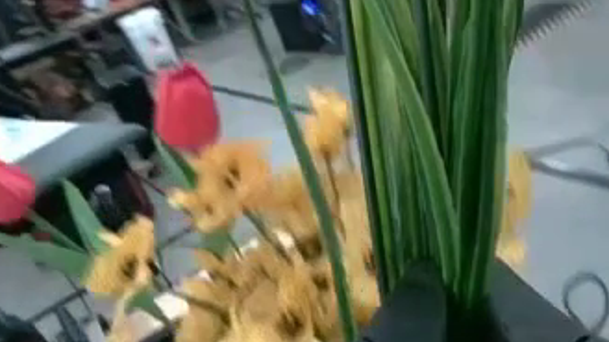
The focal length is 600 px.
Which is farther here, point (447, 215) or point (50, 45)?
point (50, 45)

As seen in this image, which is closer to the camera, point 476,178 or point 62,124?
point 476,178

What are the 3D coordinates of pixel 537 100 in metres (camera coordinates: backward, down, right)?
(-2.968, -0.369, 1.213)

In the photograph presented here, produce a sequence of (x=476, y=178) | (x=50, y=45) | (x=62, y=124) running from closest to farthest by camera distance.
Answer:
(x=476, y=178) < (x=62, y=124) < (x=50, y=45)

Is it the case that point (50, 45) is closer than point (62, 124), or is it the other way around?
point (62, 124)

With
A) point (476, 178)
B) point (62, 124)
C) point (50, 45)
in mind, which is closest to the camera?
point (476, 178)

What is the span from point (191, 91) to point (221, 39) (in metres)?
4.578

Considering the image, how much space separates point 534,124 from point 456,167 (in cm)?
286.4

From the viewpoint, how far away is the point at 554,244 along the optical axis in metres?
1.928

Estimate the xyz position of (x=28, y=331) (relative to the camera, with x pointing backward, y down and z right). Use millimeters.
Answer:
(-567, 143, -240)

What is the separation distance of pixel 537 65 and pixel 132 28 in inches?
100.31

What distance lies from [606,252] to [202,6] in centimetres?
366.3

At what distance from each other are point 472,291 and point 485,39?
0.039 metres

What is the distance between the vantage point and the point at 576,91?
9.454 ft

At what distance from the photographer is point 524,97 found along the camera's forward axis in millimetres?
3047

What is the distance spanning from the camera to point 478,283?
9.0 centimetres

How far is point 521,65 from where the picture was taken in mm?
3469

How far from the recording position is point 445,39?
94mm

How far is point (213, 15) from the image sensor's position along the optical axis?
15.424ft

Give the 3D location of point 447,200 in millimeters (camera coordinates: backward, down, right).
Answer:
(-93, 5, 23)

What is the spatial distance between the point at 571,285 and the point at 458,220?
1.843 meters

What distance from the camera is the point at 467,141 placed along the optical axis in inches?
3.62

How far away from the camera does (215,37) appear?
474.7 centimetres
